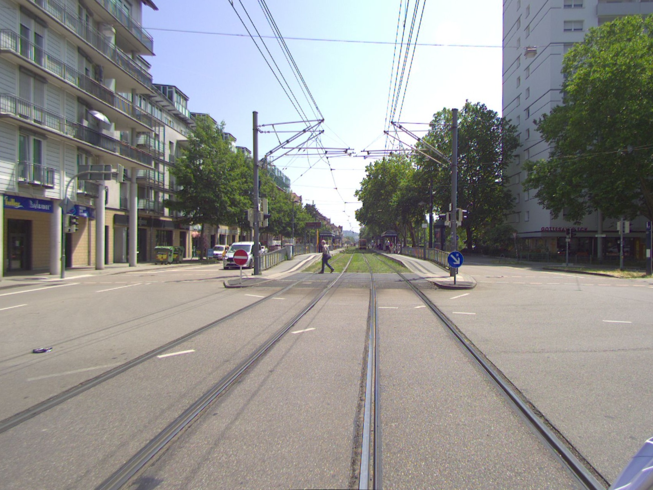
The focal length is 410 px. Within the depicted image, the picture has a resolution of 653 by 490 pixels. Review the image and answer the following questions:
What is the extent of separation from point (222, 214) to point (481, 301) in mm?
32376

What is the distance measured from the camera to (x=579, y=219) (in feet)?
158

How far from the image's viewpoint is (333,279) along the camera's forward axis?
17.6m

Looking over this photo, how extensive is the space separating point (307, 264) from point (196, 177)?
1819 centimetres

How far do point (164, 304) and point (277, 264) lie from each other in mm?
16366

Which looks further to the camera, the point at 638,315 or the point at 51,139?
the point at 51,139

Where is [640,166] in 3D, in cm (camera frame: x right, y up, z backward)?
(2665, 641, -3379)

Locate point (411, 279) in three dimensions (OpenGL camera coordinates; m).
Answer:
(3.65, -1.41, -17.38)

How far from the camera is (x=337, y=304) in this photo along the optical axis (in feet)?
33.3

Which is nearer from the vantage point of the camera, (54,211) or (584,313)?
(584,313)

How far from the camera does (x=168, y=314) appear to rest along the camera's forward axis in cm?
895

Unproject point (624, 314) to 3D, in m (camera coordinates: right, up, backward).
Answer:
(6.40, -1.44, -8.60)

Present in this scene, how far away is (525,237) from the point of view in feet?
157

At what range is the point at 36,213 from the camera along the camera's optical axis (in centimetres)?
2527

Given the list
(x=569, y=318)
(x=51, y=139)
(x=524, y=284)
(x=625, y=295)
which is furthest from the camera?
(x=51, y=139)

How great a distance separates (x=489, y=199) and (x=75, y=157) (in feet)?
167

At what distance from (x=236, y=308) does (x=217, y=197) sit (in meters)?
30.1

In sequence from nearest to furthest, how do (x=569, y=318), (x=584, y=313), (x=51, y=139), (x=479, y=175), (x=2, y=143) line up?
1. (x=569, y=318)
2. (x=584, y=313)
3. (x=2, y=143)
4. (x=51, y=139)
5. (x=479, y=175)

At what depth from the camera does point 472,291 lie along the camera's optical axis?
1275cm

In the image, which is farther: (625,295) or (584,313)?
(625,295)

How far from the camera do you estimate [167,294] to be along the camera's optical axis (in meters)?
12.6

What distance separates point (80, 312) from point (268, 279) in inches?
302

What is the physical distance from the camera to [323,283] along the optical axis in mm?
15746
